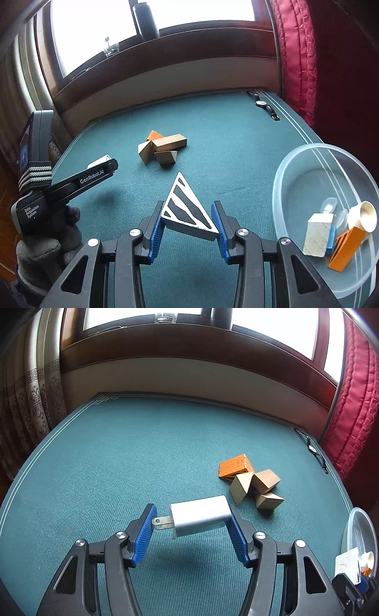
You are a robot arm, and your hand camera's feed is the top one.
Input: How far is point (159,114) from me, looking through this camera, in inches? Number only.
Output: 15.5
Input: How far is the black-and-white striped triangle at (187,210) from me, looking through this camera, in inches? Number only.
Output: 3.9
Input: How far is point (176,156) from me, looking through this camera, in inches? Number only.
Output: 10.1
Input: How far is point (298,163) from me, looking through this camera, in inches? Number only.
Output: 6.7
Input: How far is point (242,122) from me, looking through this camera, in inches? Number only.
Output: 11.6
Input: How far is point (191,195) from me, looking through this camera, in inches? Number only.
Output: 4.4
